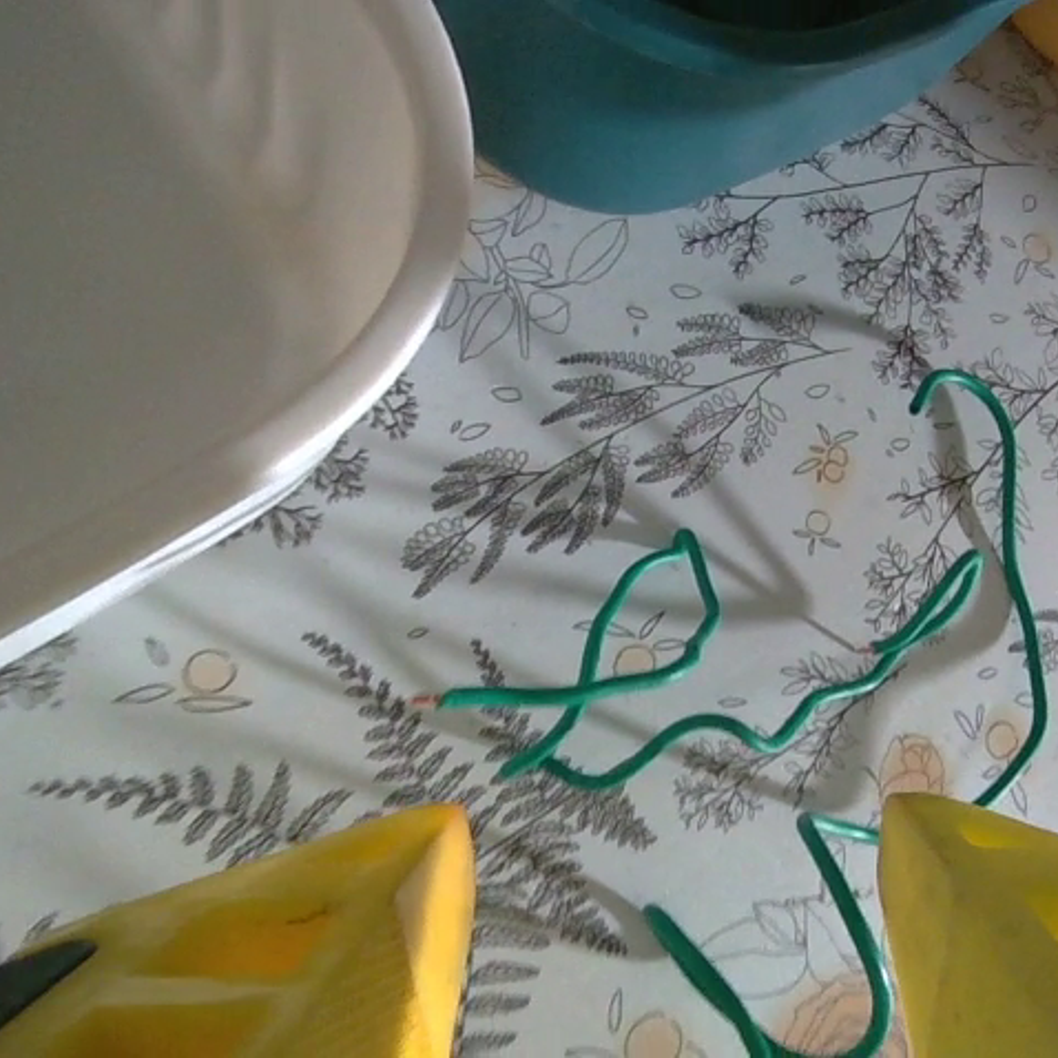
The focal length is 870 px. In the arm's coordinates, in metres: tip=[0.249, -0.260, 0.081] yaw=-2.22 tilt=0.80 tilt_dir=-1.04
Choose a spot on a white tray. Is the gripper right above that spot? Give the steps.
White tray: at (206, 193)
Going straight down, the gripper lands at: (542, 818)
Offset right in the image ≈ -0.065 m
Offset up in the image ≈ 0.109 m
Image right, in the arm's axes = (cos(yaw), sin(yaw)) = (cos(-2.22), sin(-2.22)) = (-0.605, -0.797)
Image up, in the arm's axes = (-sin(yaw), cos(yaw)) = (0.797, -0.605)
Move = offset right * image right + offset up * image up = -0.065 * (-0.605, -0.797) + 0.109 * (0.797, -0.605) = (0.126, -0.014) m
Target = tip + move = (0.249, -0.260) + (0.126, -0.014) = (0.375, -0.274) m
Length of the move = sqrt(0.126^2 + (-0.014)^2) = 0.127 m
Lined up (within 0.02 m)? 0.127 >= 0.02, so no
